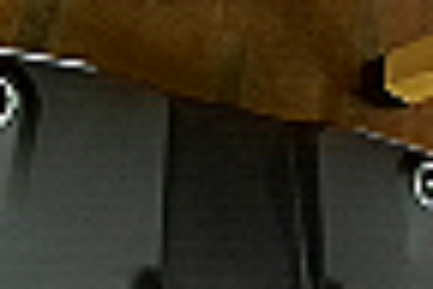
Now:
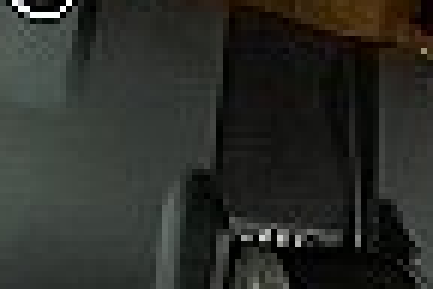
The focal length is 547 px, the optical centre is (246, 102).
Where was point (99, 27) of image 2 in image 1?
[39, 135]
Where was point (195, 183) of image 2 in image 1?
[141, 284]
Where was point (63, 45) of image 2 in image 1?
[3, 156]
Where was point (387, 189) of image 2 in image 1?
[334, 270]
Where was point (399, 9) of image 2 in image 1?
[341, 82]
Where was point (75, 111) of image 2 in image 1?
[16, 221]
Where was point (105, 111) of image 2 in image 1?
[47, 218]
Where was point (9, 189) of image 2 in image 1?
out of view
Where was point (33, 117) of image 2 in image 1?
out of view
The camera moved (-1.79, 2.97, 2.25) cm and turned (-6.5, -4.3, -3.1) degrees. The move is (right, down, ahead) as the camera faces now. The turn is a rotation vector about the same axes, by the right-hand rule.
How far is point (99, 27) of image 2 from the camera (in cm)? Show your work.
Match in image 1: (39, 135)
Lens distortion: small
Corrected for the turn = (39, 135) rotated by (6.5, 4.3, 3.1) degrees = (85, 63)
Parallax in y = 63 - 27 = 36 px
Pixels from centre = 63 - 102 = -39 px
Depth = (focal length · move down - pixels from centre · move ahead) / parallax = (547 · 2.97 - (-39) · 2.25) / 36 = (1624.59 - (-87.75)) / 36 = 1712.34 / 36 = 47.6 cm
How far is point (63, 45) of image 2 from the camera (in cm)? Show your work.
Match in image 1: (3, 156)
Lens distortion: small
Corrected for the turn = (3, 156) rotated by (6.5, 4.3, 3.1) degrees = (51, 81)
Parallax in y = 81 - 45 = 36 px
Pixels from centre = 81 - 102 = -21 px
Depth = (focal length · move down - pixels from centre · move ahead) / parallax = (547 · 2.97 - (-21) · 2.25) / 36 = (1624.59 - (-47.25)) / 36 = 1671.84 / 36 = 46.4 cm
